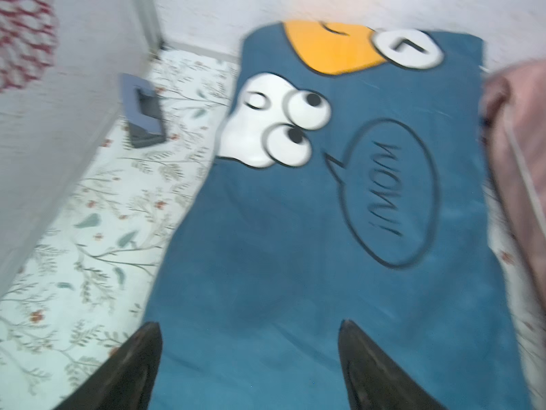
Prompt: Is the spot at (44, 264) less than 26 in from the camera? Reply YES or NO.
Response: YES

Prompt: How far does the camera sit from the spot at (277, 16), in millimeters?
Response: 410 mm

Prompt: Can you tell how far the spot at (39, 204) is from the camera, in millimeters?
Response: 340 mm

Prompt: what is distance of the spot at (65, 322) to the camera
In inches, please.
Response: 10.0 in

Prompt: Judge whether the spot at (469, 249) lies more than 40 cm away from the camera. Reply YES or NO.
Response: NO

